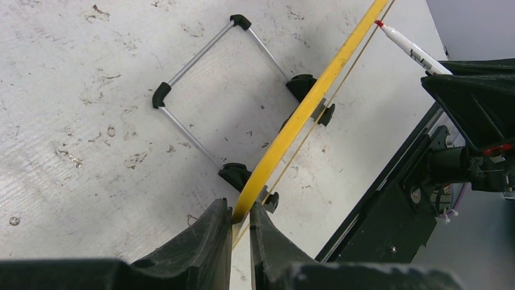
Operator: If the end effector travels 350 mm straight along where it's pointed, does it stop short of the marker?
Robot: no
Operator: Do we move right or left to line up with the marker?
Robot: right
